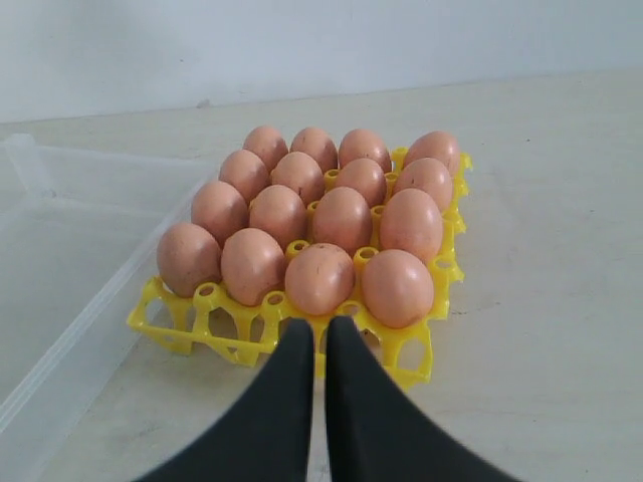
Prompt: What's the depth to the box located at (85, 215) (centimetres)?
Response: 48.3 centimetres.

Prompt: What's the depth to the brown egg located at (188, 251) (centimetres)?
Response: 31.8 centimetres.

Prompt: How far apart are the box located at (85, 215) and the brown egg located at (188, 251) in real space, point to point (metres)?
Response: 0.219 metres.

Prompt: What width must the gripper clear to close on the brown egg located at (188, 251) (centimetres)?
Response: 4.0 centimetres.

